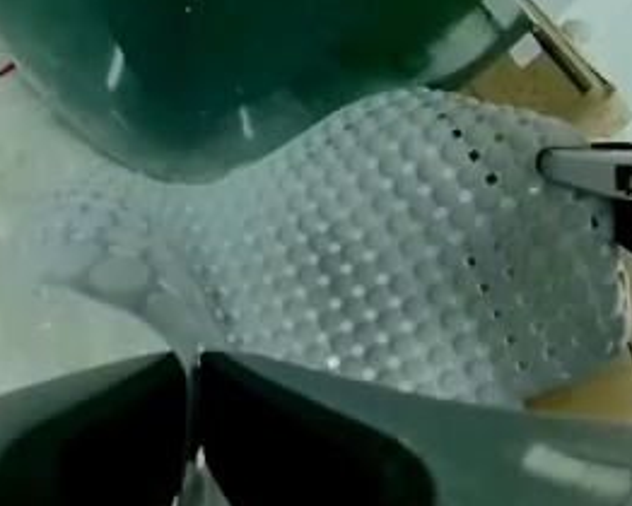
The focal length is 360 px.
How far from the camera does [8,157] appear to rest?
0.431m

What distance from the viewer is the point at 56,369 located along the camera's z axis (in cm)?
39.8

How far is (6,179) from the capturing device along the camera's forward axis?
420 millimetres

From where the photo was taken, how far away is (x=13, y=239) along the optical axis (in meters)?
0.407

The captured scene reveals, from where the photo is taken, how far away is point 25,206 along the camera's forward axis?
0.432m

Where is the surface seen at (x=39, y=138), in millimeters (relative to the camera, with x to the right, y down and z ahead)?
(-465, -185, 476)

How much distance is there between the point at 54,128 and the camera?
0.497 m

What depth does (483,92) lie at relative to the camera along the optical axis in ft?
4.036

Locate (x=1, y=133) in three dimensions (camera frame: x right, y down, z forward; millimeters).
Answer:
(-521, -186, 432)

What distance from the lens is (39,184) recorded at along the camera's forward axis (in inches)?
17.94

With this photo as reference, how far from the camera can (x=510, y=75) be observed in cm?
114.1
